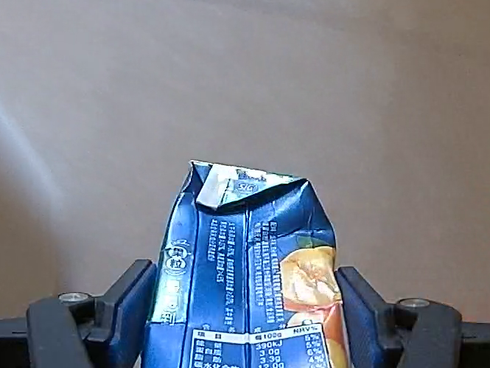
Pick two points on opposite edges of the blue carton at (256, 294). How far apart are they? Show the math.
True size ~ 4.1 cm
Edge pixels: (155, 294), (340, 294)
Size in pixels = 340 - 155 = 185 px
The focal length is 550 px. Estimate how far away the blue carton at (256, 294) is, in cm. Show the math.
Distance from the camera = focal length * true size / size in pixels = 550 * 4.1 / 185 = 12.2 cm
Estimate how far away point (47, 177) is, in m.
0.422
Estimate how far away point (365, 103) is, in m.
0.441
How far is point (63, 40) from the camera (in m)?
0.476
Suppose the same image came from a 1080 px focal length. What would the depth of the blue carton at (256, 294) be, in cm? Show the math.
Distance from the camera = focal length * true size / size in pixels = 1080 * 4.1 / 185 = 23.9 cm
